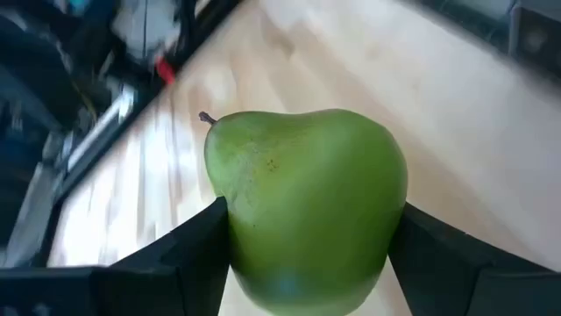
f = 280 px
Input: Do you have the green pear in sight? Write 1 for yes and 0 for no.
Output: 1
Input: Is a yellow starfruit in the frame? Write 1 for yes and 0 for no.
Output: 0
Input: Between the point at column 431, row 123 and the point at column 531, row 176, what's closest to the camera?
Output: the point at column 531, row 176
